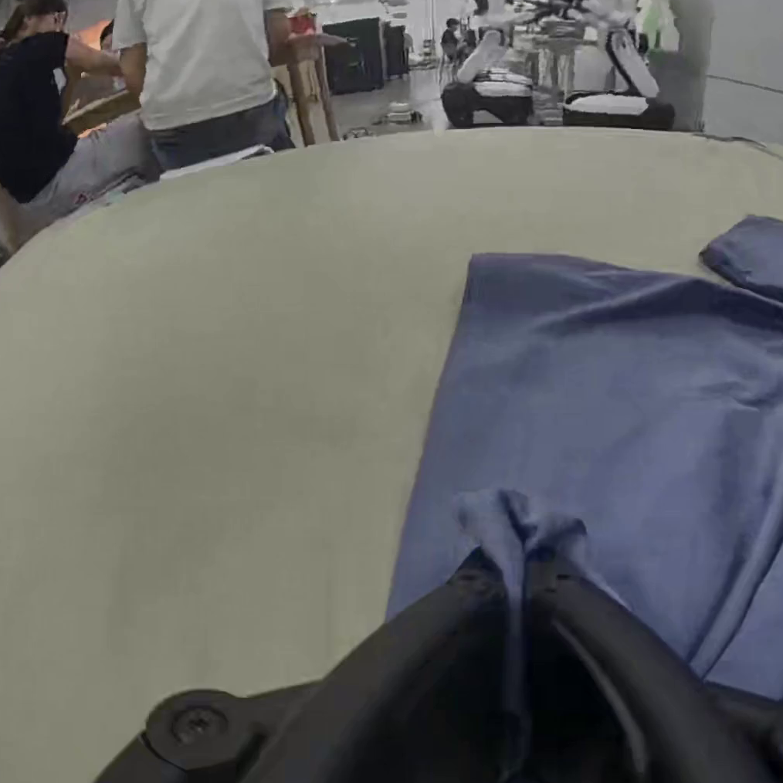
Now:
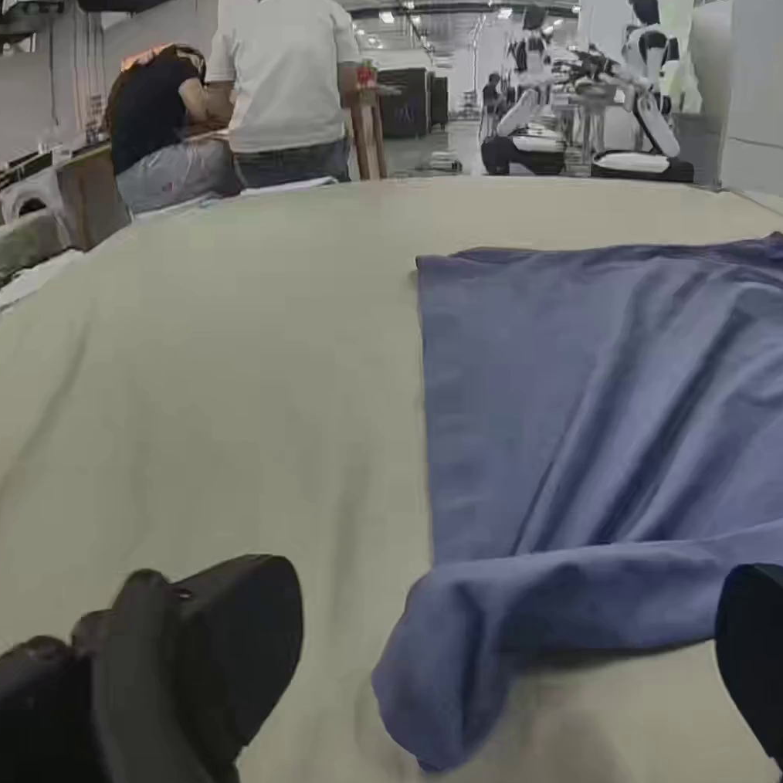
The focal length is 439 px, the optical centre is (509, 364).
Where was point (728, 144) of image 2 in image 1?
[710, 83]
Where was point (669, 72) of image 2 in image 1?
[645, 7]
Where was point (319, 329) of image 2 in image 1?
[155, 503]
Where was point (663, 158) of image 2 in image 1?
[641, 100]
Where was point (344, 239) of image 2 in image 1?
[237, 255]
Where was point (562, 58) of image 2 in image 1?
out of view
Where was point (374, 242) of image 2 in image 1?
[276, 259]
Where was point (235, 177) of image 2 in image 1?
[154, 158]
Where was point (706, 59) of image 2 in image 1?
out of view
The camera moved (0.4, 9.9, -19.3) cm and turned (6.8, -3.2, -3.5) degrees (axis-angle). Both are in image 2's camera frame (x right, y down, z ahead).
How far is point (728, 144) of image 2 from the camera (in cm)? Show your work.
Match in image 1: (710, 83)
Lens distortion: too large to triangulate
Depth by eye ~ 265.8 cm
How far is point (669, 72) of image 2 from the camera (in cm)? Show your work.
Match in image 1: (645, 7)
Lens distortion: too large to triangulate
Depth by eye ~ 252.2 cm
